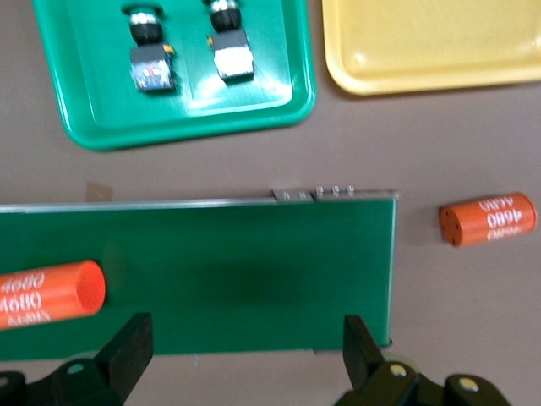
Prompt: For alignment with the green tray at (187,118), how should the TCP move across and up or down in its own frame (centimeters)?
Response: left: 7.7 cm, then up: 12.8 cm

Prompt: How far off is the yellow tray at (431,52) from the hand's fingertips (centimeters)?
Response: about 33.2 cm

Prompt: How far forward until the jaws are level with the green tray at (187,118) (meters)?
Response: about 0.196 m

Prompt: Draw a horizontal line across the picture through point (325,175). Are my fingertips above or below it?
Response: below

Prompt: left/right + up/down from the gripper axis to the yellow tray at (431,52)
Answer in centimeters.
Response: right: 17.9 cm, then up: 19.7 cm

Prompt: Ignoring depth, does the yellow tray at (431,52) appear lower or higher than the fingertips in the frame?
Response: higher

